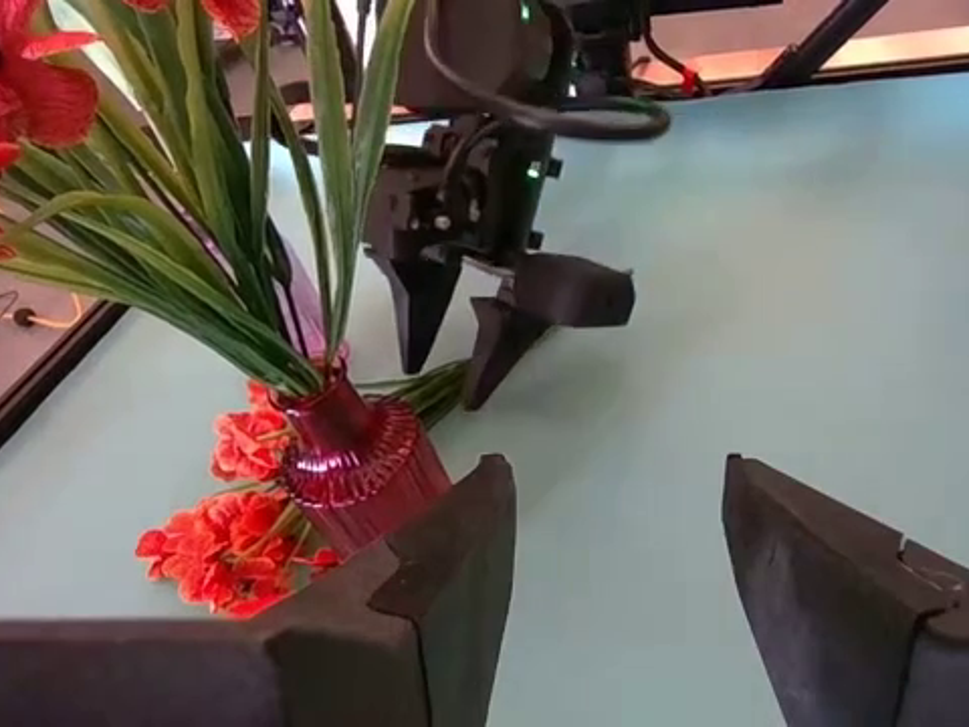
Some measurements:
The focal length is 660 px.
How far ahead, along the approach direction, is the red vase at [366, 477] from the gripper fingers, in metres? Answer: Around 0.126 metres forward.
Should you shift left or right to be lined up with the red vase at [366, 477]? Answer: I'd say left.
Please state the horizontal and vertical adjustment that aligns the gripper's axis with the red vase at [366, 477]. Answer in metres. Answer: Go 0.086 metres left and 0.070 metres down.
